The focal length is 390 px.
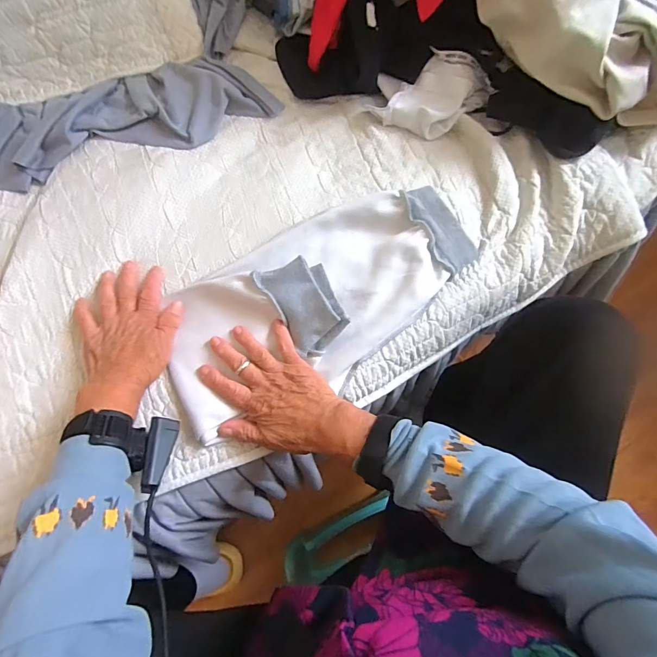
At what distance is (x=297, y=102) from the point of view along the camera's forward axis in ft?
1.85

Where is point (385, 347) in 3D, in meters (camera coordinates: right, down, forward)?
(0.068, 0.022, 0.464)

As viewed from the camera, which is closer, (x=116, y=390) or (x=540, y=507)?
(x=540, y=507)

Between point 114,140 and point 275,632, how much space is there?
1.988 ft

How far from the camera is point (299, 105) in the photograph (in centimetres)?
56.3

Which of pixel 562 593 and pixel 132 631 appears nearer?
pixel 562 593

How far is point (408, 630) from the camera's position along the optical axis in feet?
0.80

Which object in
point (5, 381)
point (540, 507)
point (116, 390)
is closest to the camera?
point (540, 507)

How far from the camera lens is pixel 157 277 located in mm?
490

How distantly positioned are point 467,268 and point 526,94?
0.815ft

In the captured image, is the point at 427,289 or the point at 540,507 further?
the point at 427,289

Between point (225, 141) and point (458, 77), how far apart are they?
327 mm

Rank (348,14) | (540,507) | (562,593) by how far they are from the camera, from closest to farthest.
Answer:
(562,593) < (540,507) < (348,14)

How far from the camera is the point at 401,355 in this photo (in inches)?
18.77

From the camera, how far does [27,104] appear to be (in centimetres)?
55.3

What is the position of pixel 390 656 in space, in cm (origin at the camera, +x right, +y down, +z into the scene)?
(3.7, 19.4, 23.0)

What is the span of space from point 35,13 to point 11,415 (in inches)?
21.45

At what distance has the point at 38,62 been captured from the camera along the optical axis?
57.0 cm

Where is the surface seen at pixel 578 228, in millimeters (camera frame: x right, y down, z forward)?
(326, -131, 506)

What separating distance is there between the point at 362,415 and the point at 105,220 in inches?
15.76

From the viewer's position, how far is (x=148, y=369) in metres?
0.42

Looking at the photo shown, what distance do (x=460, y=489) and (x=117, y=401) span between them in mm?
325

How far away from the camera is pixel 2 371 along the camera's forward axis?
1.462ft
